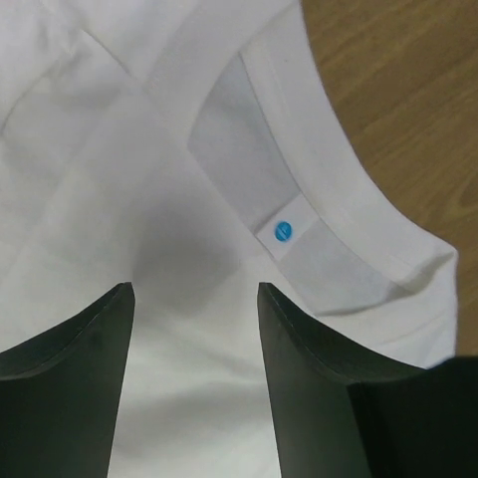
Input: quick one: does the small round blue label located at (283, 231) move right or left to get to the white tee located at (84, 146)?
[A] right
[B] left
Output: [B] left
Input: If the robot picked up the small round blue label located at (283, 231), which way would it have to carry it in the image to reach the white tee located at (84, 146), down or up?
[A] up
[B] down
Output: [A] up
